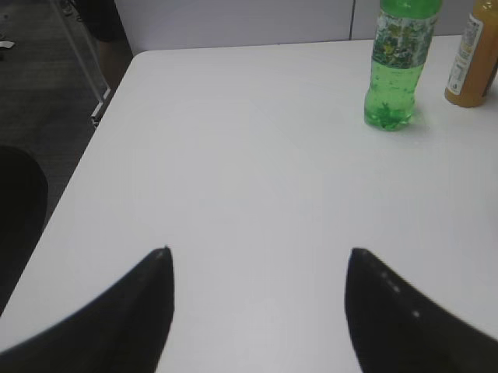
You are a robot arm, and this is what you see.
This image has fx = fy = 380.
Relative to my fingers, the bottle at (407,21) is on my right.
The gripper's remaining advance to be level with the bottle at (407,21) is 29.2 cm.
